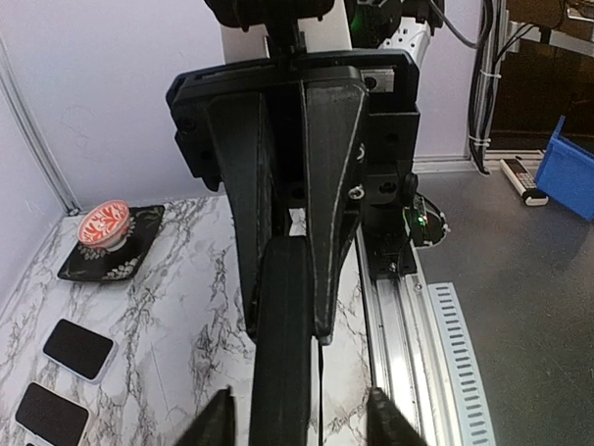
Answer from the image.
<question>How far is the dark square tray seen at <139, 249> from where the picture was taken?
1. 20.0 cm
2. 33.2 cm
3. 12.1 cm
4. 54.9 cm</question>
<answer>4</answer>
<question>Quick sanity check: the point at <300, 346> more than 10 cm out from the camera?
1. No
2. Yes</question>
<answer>1</answer>
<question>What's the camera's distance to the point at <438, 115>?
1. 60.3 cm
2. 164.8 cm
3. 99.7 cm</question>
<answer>1</answer>
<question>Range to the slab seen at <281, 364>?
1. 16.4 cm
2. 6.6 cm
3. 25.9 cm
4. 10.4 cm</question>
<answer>2</answer>
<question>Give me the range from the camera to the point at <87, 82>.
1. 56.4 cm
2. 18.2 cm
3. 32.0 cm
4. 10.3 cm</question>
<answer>1</answer>
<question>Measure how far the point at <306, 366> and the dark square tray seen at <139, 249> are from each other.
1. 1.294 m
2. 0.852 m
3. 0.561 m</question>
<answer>3</answer>
